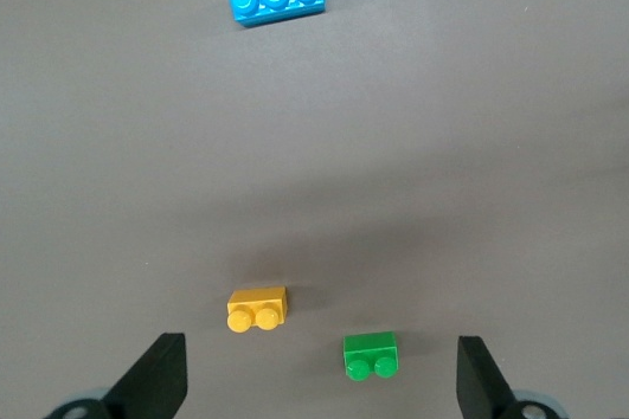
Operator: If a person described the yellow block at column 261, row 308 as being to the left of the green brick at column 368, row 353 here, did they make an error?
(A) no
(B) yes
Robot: (A)
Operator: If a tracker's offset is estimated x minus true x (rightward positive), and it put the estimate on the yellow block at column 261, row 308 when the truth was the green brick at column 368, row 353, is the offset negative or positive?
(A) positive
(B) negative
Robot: (B)
